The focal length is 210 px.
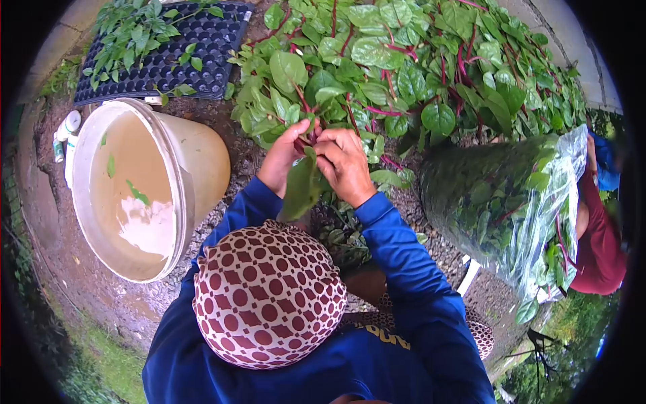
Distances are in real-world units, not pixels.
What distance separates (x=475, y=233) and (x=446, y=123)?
241 mm

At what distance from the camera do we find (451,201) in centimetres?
39.7

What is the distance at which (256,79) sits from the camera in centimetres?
34.1

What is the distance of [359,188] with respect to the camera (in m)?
0.310

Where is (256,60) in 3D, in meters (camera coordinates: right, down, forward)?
(-0.128, -0.287, 0.330)

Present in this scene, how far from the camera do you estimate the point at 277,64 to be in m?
0.324

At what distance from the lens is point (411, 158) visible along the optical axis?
0.559 metres

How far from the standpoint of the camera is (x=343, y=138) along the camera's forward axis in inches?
11.42

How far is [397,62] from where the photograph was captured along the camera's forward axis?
0.351 meters

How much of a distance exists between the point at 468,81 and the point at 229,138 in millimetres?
589

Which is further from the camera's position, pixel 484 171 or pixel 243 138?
pixel 243 138

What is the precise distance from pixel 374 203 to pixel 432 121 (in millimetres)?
248

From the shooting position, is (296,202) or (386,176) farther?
(386,176)

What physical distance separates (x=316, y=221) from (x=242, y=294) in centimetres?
45.6

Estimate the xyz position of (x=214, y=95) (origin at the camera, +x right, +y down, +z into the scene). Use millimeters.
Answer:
(-244, -247, 384)

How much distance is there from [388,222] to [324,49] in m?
0.397

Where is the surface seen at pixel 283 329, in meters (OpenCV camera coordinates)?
(-0.022, 0.079, 0.110)

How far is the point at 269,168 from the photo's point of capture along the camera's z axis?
12.43 inches

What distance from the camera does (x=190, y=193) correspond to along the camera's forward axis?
227 mm

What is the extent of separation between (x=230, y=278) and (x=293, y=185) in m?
0.203
